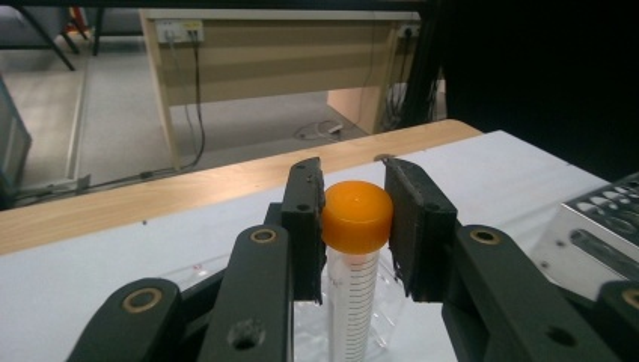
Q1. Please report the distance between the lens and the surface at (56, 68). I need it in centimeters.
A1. Approx. 265.9 centimeters

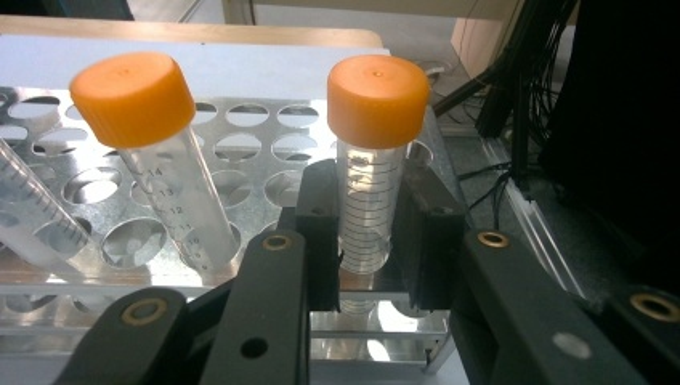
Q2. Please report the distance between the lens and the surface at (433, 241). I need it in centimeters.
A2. Approx. 7.6 centimeters

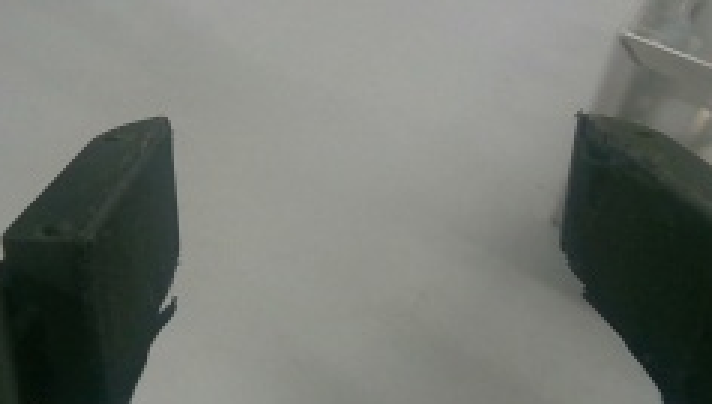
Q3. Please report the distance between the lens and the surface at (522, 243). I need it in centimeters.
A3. Approx. 19.3 centimeters

